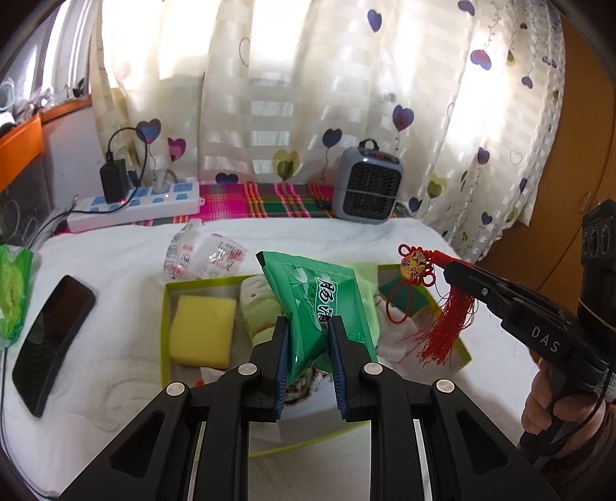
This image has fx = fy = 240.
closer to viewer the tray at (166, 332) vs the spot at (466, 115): tray at (166, 332)
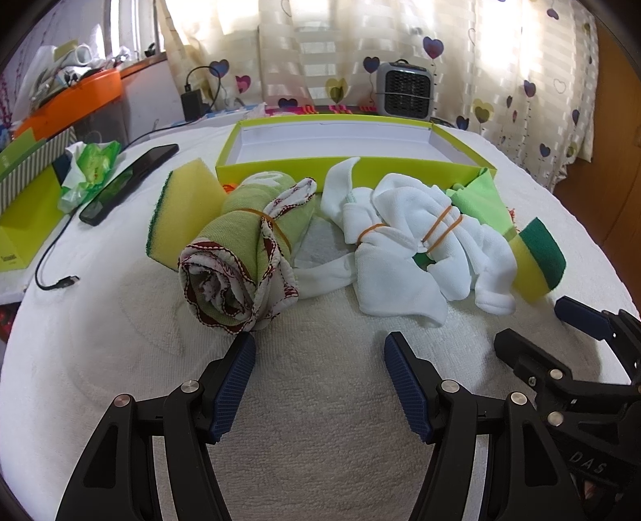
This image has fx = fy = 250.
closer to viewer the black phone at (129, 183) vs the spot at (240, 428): spot at (240, 428)
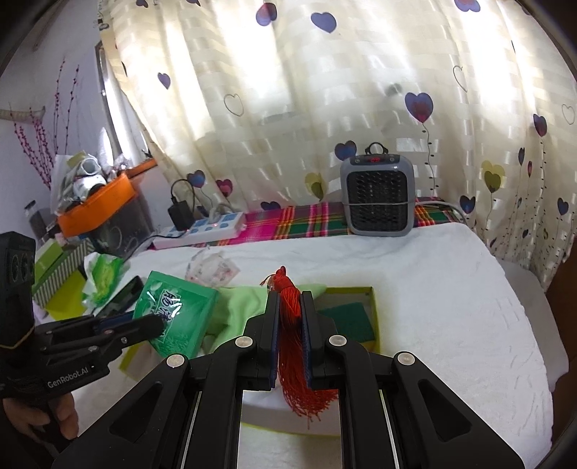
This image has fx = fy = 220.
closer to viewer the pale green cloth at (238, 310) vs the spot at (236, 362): spot at (236, 362)
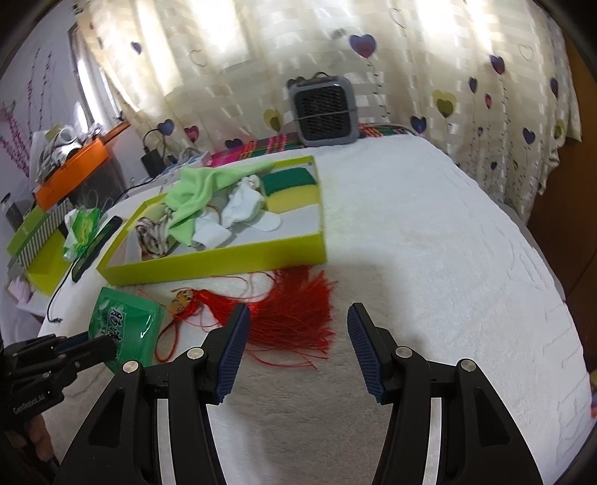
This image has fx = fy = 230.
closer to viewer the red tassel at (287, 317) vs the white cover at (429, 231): red tassel
